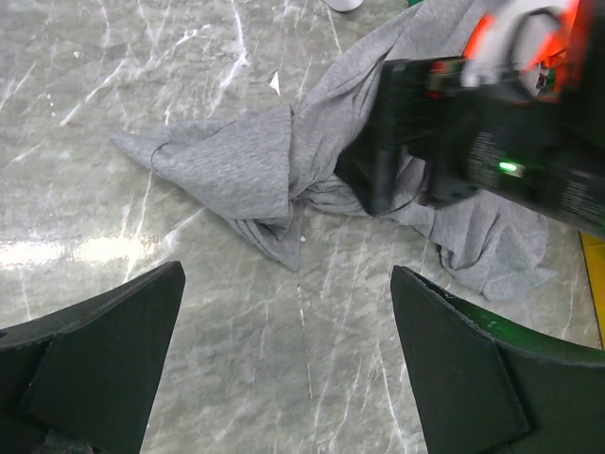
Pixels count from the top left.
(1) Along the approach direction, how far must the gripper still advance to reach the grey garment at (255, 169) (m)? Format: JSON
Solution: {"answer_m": 0.115}
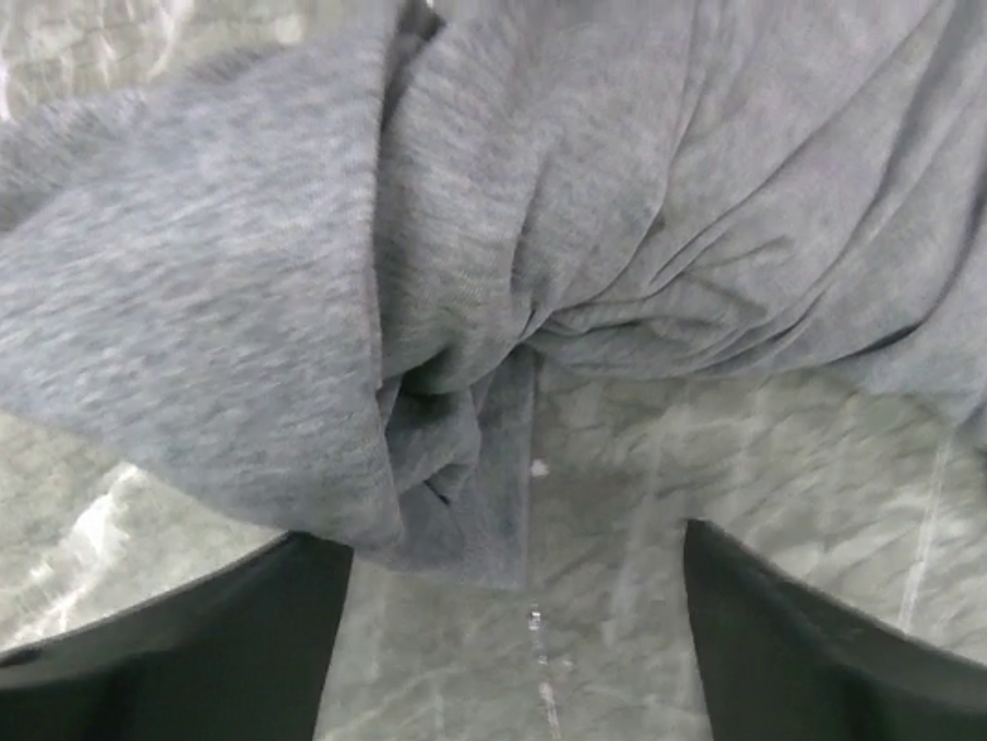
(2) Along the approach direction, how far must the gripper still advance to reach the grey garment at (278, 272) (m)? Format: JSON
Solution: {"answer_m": 0.006}
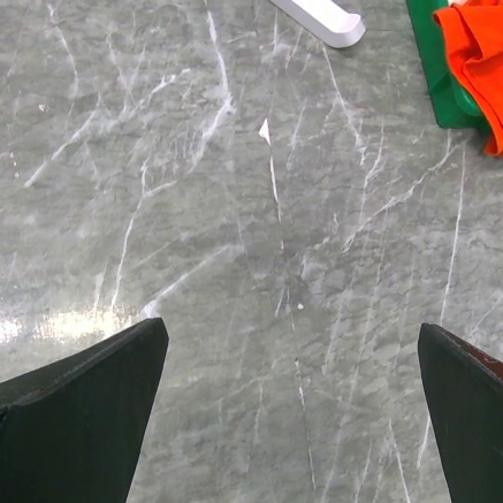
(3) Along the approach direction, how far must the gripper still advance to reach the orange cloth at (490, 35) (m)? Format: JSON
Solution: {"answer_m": 0.342}
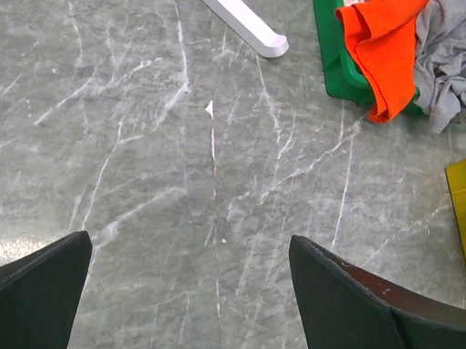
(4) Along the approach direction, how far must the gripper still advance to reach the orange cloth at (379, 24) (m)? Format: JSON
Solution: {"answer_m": 0.368}
